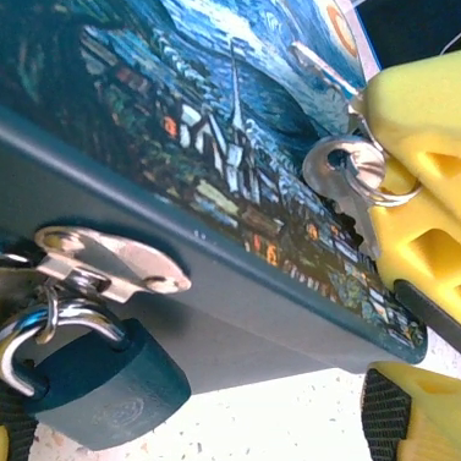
> How much should the end effector move right or left, up or down, and forward or back to get to the silver hasp in millimetres?
Roughly 12 mm left, 39 mm up and 18 mm back.
> Within 20 mm, is the end effector aimed at the key?
no
> Where is the padlock left-right relative to the gripper fingers, and how far in millimetres?
Estimate: 15 mm left.
> Say the depth of the padlock. Give it in millimetres.
Depth: 75 mm.
> In the direction the fingers point, how far is the key ahead of the jaws in millimetres?
13 mm forward.
